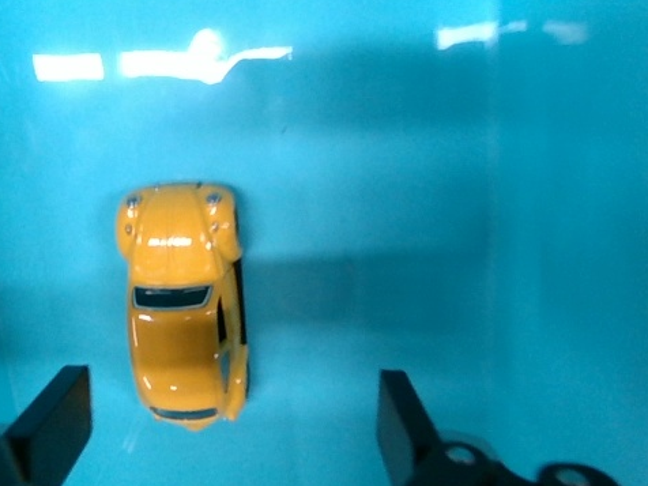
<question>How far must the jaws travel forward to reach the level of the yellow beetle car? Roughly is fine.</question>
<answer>4 cm.</answer>
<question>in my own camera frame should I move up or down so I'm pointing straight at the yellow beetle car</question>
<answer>Up.</answer>
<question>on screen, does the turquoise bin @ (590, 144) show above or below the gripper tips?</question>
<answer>Above.</answer>
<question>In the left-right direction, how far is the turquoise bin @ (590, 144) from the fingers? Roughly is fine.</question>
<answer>Right by 11 cm.</answer>
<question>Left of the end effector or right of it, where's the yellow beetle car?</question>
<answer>Left.</answer>
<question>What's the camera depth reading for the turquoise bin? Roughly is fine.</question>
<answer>16 cm.</answer>
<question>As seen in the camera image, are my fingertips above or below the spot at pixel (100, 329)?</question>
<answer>Below.</answer>
